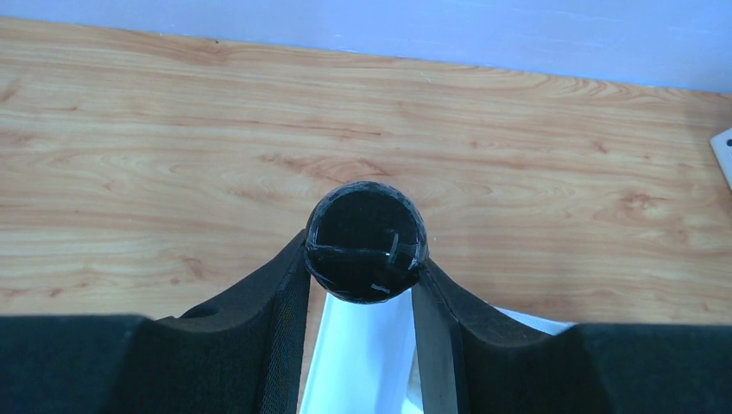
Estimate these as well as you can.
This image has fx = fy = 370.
Which of the surface at (353, 221) or the surface at (299, 116) is the shorter distance from the camera?
=> surface at (353, 221)
How far into the scene is the surface at (87, 23), counting from the camera? In cm, please. A rough figure will do.
=> 38
Would you say the surface at (708, 166) sits under 60 centimeters away from the camera?
=> yes
